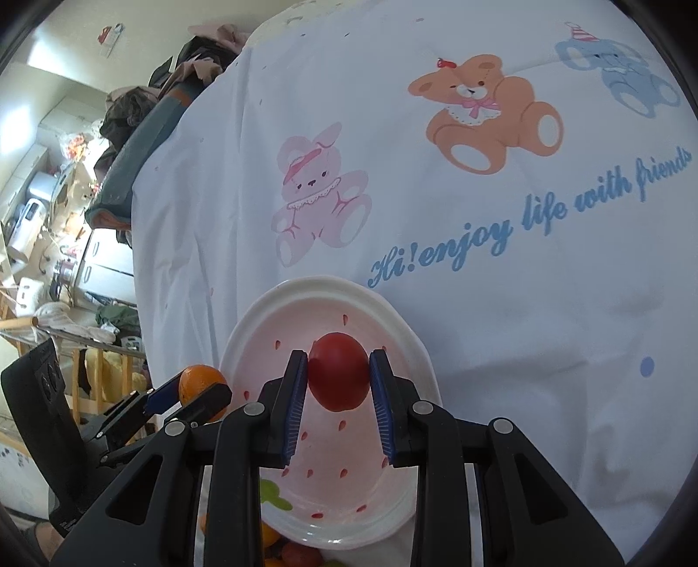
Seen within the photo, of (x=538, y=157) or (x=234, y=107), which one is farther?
(x=234, y=107)

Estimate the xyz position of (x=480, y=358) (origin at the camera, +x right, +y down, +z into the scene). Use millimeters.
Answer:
(73, 35, 121)

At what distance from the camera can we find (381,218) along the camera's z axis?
0.181 m

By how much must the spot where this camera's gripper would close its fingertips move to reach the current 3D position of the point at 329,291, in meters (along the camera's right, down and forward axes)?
(-0.007, -0.036, 0.051)

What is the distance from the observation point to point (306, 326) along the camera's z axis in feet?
0.666

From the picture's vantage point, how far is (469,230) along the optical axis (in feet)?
0.457

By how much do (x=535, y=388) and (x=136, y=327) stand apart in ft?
7.957

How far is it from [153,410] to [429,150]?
0.283 metres

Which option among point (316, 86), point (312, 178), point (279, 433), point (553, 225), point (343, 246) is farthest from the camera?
point (316, 86)

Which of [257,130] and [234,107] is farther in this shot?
[234,107]

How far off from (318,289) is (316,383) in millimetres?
81

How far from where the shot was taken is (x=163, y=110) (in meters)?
0.467

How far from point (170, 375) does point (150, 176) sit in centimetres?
35.9

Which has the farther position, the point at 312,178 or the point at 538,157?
the point at 312,178

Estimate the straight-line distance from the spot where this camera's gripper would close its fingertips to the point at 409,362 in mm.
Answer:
38

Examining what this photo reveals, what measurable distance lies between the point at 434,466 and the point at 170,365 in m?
0.351

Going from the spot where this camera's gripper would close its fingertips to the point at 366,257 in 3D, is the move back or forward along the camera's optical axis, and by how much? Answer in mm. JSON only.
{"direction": "forward", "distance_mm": 54}

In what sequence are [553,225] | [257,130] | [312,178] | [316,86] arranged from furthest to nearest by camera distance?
[257,130] → [316,86] → [312,178] → [553,225]

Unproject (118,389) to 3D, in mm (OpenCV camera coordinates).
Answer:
(-1438, 649, 1226)

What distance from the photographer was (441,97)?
0.164 m

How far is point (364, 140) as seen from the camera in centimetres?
20.6

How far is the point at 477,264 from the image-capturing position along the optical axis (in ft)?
0.438

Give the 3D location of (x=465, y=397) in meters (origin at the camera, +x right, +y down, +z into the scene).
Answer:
(0.066, 0.055, 0.121)

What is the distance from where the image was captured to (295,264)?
0.748ft

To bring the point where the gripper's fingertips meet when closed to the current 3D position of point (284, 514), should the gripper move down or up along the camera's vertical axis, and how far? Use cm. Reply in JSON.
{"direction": "down", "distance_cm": 13.2}

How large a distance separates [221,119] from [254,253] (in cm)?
33.4

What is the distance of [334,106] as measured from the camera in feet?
0.792
